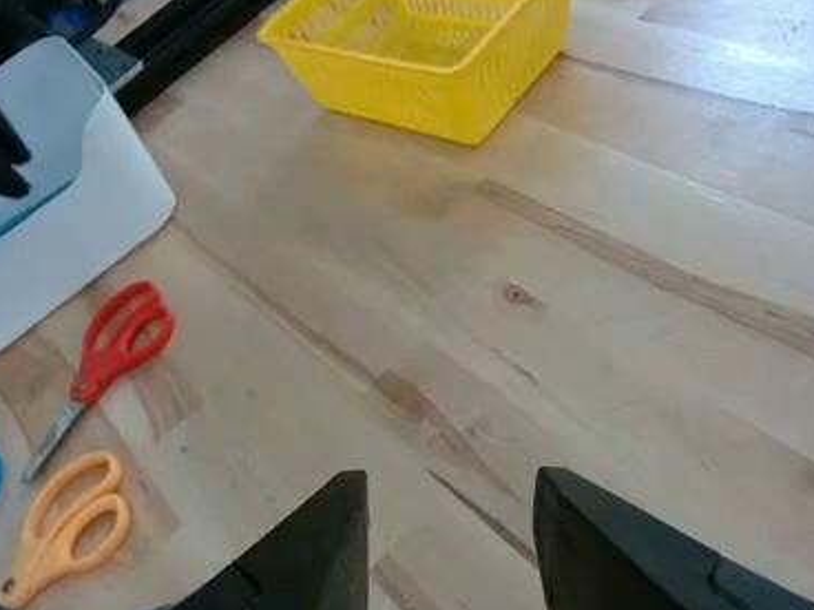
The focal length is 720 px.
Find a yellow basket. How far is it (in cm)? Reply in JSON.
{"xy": [436, 71], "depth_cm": 33.8}
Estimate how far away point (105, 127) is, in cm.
39.0
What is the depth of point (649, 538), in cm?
8.3
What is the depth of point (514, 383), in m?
0.29
